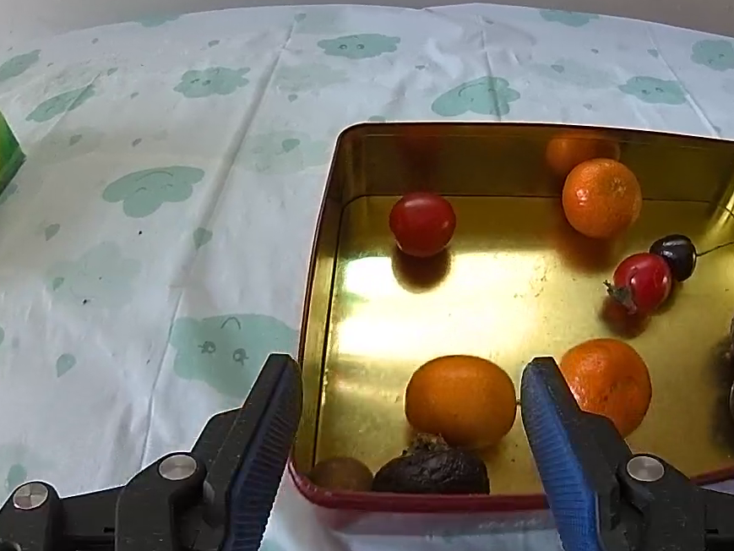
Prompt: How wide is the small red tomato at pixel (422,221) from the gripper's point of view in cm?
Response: Around 3.1 cm

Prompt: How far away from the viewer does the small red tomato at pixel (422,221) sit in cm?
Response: Around 24.4 cm

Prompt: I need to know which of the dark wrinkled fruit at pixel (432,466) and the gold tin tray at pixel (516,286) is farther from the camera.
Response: The gold tin tray

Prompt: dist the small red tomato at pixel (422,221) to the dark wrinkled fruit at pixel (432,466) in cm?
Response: Around 12.1 cm

